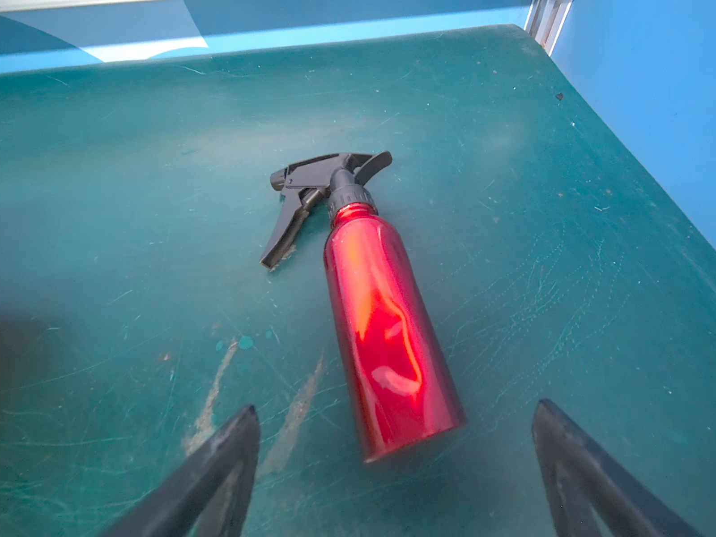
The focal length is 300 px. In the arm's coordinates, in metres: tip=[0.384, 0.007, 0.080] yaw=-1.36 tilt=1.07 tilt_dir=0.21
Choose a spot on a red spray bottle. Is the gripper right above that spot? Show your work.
Red spray bottle: at (385, 326)
Where the gripper would land: (383, 436)
Gap right in the image ~ 0.001 m
Gap up in the image ~ 0.041 m
Image right, in the arm's axes = (cos(yaw), sin(yaw)) = (cos(-1.36), sin(-1.36)) = (0.209, -0.978)
Image up, in the arm's axes = (-sin(yaw), cos(yaw)) = (0.978, 0.209)
Move = gap right * image right + gap up * image up = 0.001 * (0.209, -0.978) + 0.041 * (0.978, 0.209) = (0.040, 0.008) m
Target = tip + move = (0.384, 0.007) + (0.040, 0.008) = (0.424, 0.015) m
Distance to move = sqrt(0.040**2 + 0.008**2) = 0.041 m
Lined up (within 0.02 m)? 0.041 >= 0.02, so no
